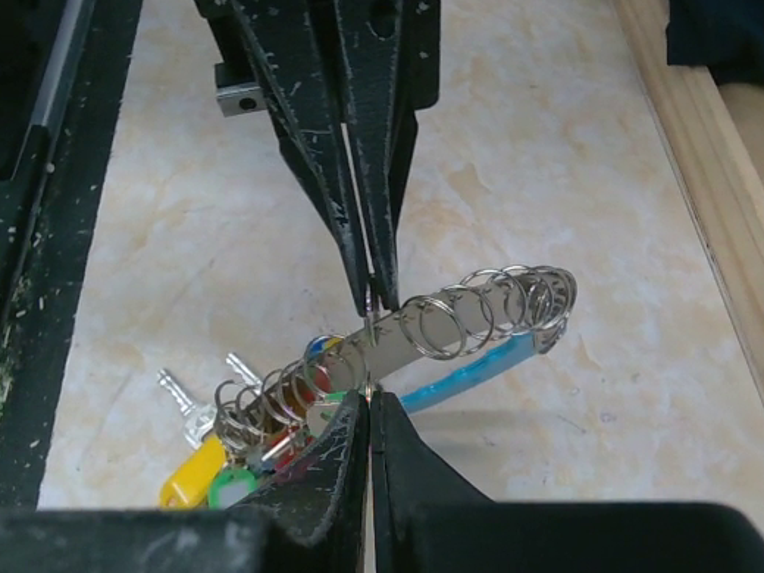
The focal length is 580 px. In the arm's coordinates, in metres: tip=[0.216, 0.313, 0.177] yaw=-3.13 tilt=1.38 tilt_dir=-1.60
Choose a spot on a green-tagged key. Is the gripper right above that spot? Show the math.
Green-tagged key: at (234, 484)
Where the gripper would land: (308, 523)
Error right in the image ≈ -0.038 m
Error up in the image ≈ 0.008 m
Image right, in the arm's axes = (cos(yaw), sin(yaw)) = (cos(-3.13), sin(-3.13)) = (-1.000, -0.012)
Image up, in the arm's axes = (-sin(yaw), cos(yaw)) = (0.012, -1.000)
Move = error right × image right + error up × image up = -0.038 × (-1.000, -0.012) + 0.008 × (0.012, -1.000) = (0.038, -0.008) m
New position = tip + move = (0.216, 0.313) + (0.038, -0.008) = (0.254, 0.305) m
Distance to move = √(0.038² + (-0.008)²) = 0.039 m
Lined up (within 0.02 m)? 0.039 ≥ 0.02, so no
